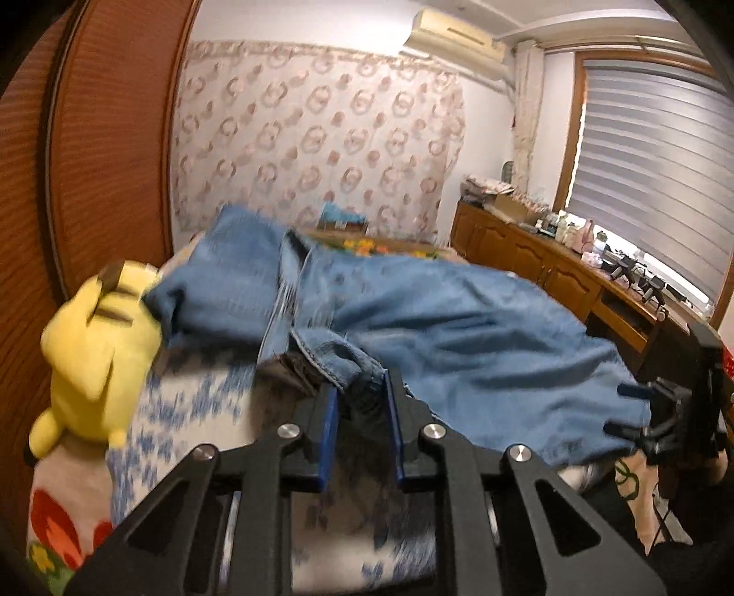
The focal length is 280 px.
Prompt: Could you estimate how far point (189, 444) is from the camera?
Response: 0.174 m

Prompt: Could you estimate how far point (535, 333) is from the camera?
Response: 0.329 m

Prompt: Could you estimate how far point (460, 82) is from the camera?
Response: 1.723 m

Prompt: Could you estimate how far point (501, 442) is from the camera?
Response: 0.205 m

